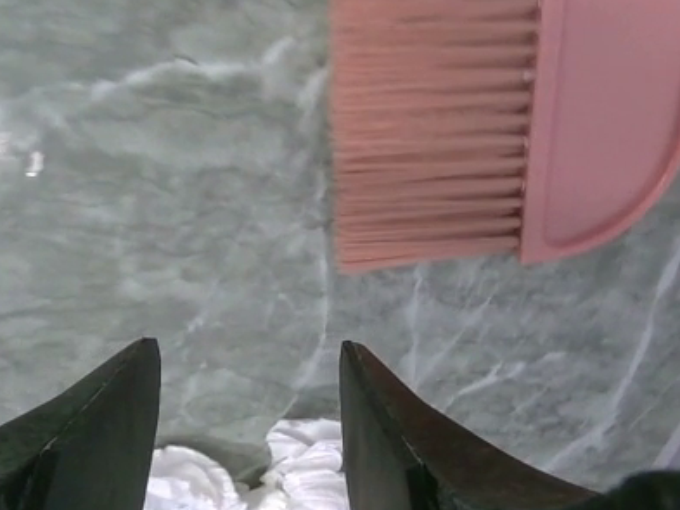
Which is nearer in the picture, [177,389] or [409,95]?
[409,95]

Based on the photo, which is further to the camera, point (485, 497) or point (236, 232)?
point (236, 232)

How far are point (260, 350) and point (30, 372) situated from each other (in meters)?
0.084

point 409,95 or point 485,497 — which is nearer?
point 485,497

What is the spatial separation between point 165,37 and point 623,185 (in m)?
0.152

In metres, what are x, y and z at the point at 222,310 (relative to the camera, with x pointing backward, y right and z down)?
(-0.236, -0.042, 0.019)

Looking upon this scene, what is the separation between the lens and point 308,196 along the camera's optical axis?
0.223m

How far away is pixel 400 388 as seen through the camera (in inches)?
4.56

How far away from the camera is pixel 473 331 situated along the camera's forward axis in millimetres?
254

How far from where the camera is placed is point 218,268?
23.0cm

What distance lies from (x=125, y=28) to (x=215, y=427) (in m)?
0.147

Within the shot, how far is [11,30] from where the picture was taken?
7.44 inches

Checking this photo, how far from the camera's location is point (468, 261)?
0.242m

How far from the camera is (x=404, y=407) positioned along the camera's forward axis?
0.106 m

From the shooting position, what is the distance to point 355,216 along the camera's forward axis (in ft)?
0.723

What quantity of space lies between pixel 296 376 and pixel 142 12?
13.5 cm

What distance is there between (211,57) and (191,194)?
4.3 cm

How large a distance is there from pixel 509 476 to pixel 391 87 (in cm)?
14.3

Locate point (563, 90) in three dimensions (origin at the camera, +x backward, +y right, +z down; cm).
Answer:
(-21.2, 6.6, -4.9)

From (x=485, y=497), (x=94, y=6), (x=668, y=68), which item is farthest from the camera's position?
(x=668, y=68)

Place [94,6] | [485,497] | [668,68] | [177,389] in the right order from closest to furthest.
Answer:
[485,497] < [94,6] < [668,68] < [177,389]

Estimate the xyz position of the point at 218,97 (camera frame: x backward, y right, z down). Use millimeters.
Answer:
(-206, -37, -48)

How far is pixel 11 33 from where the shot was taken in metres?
0.189
